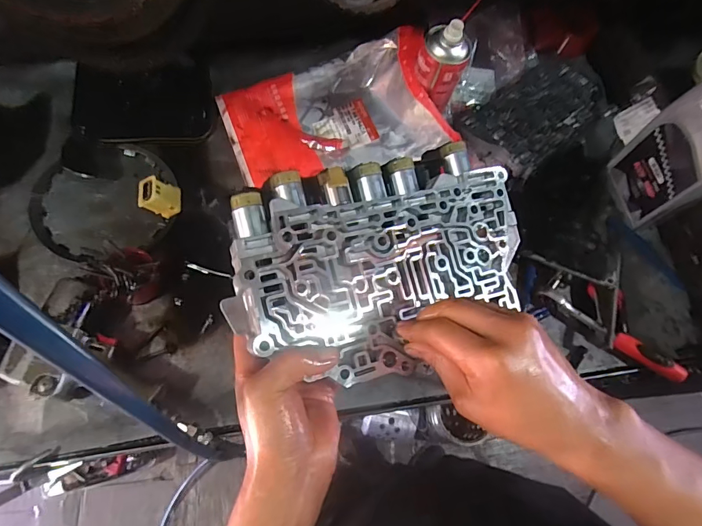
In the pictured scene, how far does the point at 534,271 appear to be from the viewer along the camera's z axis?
0.622 m

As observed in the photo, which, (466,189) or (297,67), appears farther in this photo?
(297,67)

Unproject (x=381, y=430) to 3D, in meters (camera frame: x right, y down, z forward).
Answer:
(0.082, 0.457, 1.177)

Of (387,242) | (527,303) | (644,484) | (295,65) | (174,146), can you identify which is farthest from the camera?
(295,65)

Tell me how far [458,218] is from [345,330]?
0.149 metres

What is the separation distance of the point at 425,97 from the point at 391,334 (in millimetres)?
396

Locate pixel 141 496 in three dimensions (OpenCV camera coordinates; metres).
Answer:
(-0.588, 0.657, 1.214)

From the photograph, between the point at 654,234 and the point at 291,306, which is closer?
the point at 291,306

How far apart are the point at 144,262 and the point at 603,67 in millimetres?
810

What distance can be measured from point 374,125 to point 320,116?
92mm

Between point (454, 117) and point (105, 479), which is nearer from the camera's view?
point (454, 117)

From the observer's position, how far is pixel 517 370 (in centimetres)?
25.9

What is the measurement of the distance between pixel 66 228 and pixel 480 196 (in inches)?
22.25

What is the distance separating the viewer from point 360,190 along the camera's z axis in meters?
0.379

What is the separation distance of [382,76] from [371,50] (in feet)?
0.156

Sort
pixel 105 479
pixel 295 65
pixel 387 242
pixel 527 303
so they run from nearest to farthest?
pixel 387 242 < pixel 527 303 < pixel 295 65 < pixel 105 479

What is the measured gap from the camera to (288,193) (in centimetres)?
35.1

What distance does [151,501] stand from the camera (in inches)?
47.87

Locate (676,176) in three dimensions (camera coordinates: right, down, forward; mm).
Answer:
(425, -112, 565)

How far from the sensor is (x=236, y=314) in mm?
343

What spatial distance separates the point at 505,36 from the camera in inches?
29.30

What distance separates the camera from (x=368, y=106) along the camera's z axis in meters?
0.699

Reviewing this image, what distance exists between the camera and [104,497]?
1200mm
